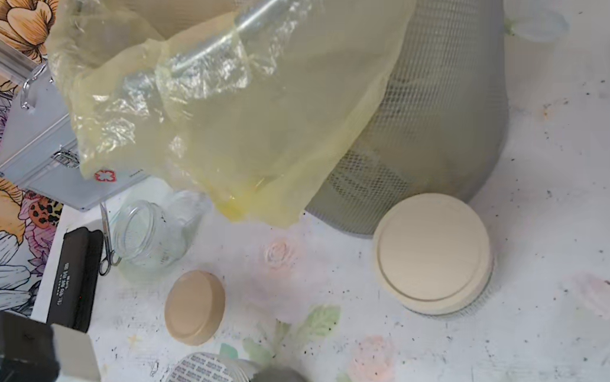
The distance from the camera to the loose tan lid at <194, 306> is 45 cm.
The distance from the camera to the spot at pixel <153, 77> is 17 cm.
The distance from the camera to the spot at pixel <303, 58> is 16 cm.
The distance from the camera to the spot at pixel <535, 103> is 38 cm.
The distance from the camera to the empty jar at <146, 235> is 56 cm.
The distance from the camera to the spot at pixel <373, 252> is 31 cm.
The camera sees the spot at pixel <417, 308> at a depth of 29 cm.
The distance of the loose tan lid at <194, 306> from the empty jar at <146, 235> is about 16 cm.
